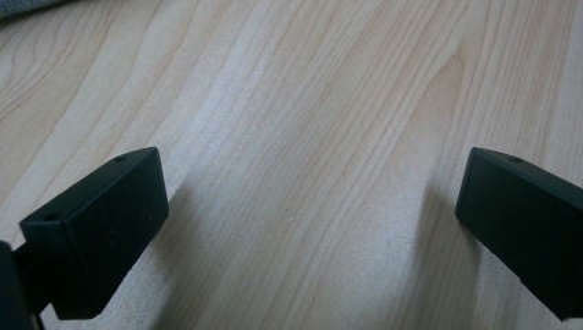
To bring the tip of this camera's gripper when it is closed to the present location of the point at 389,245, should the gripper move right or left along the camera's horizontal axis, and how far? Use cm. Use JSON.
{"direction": "right", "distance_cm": 1.9}

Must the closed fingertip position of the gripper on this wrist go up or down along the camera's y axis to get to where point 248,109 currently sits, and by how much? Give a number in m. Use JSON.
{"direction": "up", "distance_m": 0.027}

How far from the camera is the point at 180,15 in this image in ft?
0.417

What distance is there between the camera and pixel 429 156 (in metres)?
0.101

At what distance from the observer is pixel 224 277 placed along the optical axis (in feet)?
0.282

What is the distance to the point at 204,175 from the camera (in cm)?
9.8

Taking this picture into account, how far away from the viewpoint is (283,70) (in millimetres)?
115

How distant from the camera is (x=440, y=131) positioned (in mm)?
105

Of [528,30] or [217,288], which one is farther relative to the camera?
[528,30]

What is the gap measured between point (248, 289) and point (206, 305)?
0.040 ft

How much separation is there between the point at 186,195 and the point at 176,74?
0.164ft

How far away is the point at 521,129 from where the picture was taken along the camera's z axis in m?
0.107

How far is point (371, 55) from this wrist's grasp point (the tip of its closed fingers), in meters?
0.055

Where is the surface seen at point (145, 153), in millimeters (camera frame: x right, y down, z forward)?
(-37, -3, 76)

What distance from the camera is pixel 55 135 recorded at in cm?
10.4

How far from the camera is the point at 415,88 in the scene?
0.112m

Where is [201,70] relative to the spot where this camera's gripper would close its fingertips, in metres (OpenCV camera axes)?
(-0.045, -0.043, 0.003)

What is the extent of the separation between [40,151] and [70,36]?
0.175 feet

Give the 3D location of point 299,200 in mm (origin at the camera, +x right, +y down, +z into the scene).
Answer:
(3, 11, 95)

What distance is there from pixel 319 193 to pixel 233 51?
67 mm

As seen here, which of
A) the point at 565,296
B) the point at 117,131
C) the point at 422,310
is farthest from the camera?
the point at 117,131

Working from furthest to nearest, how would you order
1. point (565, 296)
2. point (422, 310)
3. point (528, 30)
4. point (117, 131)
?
point (528, 30) > point (117, 131) > point (422, 310) > point (565, 296)

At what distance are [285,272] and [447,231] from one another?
5.2cm

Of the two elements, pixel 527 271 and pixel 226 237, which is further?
pixel 226 237

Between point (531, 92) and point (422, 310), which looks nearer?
point (422, 310)

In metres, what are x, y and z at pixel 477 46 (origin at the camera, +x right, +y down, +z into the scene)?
(0.077, -0.049, 0.122)
